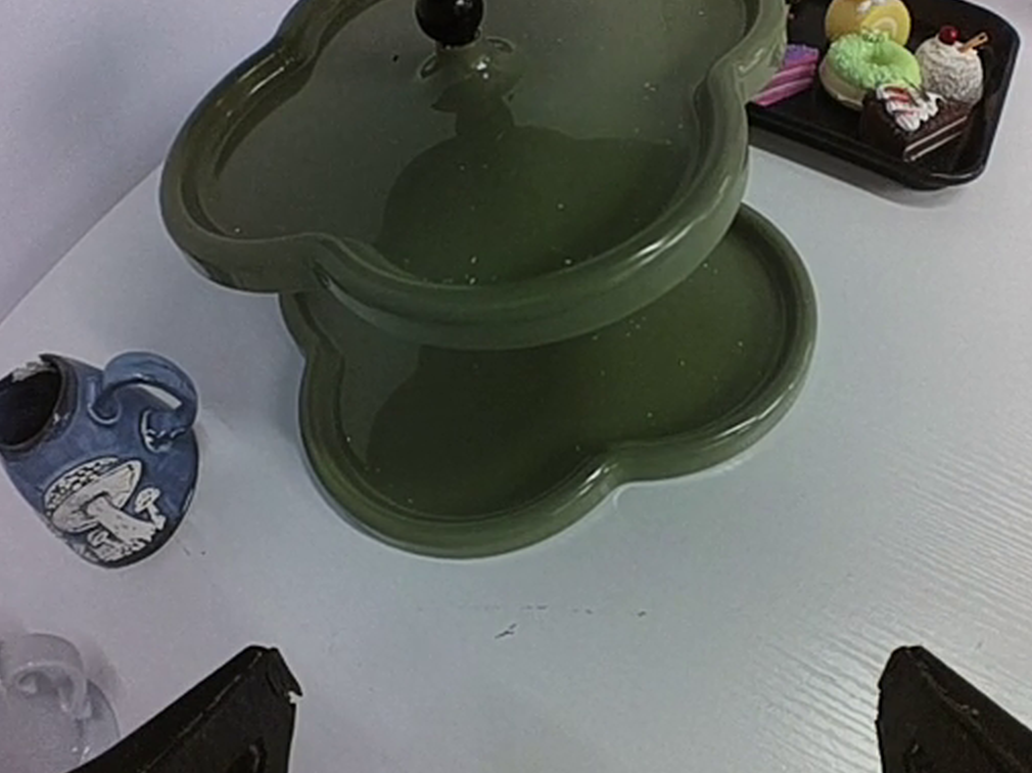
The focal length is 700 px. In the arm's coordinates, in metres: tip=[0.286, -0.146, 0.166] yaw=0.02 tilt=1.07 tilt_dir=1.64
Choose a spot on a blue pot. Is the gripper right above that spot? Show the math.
Blue pot: at (103, 457)
Where the gripper would land: (631, 742)
Offset right in the image ≈ -0.224 m
Offset up in the image ≈ 0.093 m
Image right, in the arm's axes = (cos(yaw), sin(yaw)) = (cos(0.02), sin(0.02)) = (1.000, 0.020)
Image up, in the arm's axes = (-sin(yaw), cos(yaw)) = (-0.020, 1.000)
Move = offset right · image right + offset up · image up = -0.224 · (1.000, 0.020) + 0.093 · (-0.020, 1.000) = (-0.226, 0.089) m
Goal = tip + move = (0.286, -0.146) + (-0.226, 0.089) = (0.060, -0.057) m
Distance to move = √((-0.226)² + 0.089²) = 0.243 m
Lined up (within 0.02 m)? 0.243 ≥ 0.02, so no
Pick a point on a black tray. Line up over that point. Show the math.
Black tray: at (810, 119)
Where the gripper would land: (631, 742)
Offset right in the image ≈ 0.125 m
Offset up in the image ≈ 0.338 m
Image right, in the arm's axes = (cos(yaw), sin(yaw)) = (cos(0.02), sin(0.02)) = (1.000, 0.020)
Image up, in the arm's axes = (-sin(yaw), cos(yaw)) = (-0.020, 1.000)
Move = offset right · image right + offset up · image up = 0.125 · (1.000, 0.020) + 0.338 · (-0.020, 1.000) = (0.118, 0.341) m
Goal = tip + move = (0.286, -0.146) + (0.118, 0.341) = (0.404, 0.195) m
Distance to move = √(0.118² + 0.341²) = 0.361 m
Already lined up (within 0.02 m)? 0.361 ≥ 0.02, so no
